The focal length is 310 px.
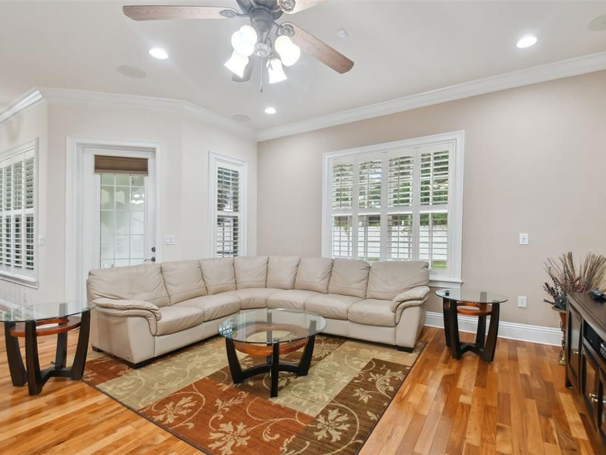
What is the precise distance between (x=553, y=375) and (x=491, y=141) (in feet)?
8.13

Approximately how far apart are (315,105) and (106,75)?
2.47 meters

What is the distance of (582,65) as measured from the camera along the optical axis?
3.05m

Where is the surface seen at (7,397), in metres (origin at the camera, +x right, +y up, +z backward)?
(-2.20, -1.27, -2.44)

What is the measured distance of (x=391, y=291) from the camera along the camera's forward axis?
12.4 feet

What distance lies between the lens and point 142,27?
2.72m

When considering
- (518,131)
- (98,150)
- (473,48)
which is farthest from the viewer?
(98,150)

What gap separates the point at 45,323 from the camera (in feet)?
8.43

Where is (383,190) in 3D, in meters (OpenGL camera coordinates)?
(1.12, 0.51, -4.32)

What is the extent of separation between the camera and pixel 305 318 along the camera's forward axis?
296 cm

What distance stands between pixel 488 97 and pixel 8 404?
526 cm

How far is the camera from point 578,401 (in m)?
2.09

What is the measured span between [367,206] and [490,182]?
1561 mm

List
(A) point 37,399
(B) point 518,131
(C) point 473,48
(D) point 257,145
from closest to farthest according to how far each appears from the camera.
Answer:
(A) point 37,399 → (C) point 473,48 → (B) point 518,131 → (D) point 257,145

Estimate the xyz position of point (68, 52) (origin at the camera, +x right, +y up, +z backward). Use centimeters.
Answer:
(-226, 169, -313)

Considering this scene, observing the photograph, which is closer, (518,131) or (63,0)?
(63,0)

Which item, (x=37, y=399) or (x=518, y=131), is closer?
(x=37, y=399)

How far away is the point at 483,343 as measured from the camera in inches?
123

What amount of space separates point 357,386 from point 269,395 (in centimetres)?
70

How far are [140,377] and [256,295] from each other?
5.38 feet

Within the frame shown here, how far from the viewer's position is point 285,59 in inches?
79.3

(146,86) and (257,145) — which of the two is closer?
(146,86)

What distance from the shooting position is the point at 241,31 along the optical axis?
1844 millimetres
